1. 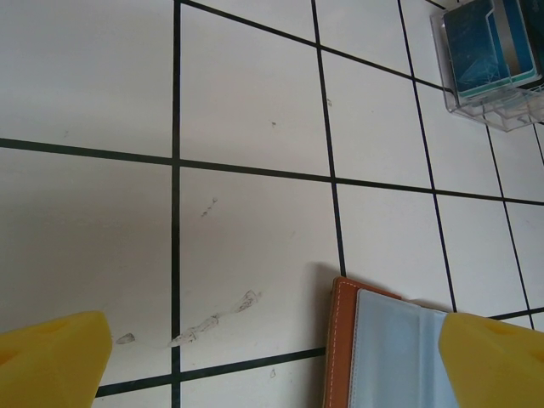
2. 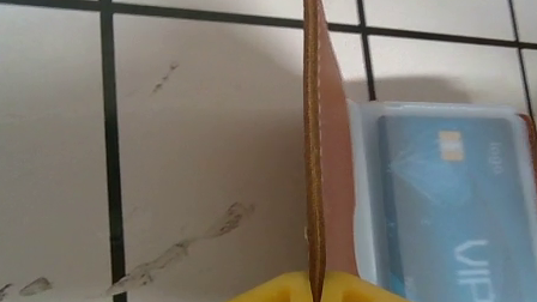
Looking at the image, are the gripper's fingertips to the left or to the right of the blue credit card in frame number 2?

Left.

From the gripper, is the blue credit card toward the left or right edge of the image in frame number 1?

Right.

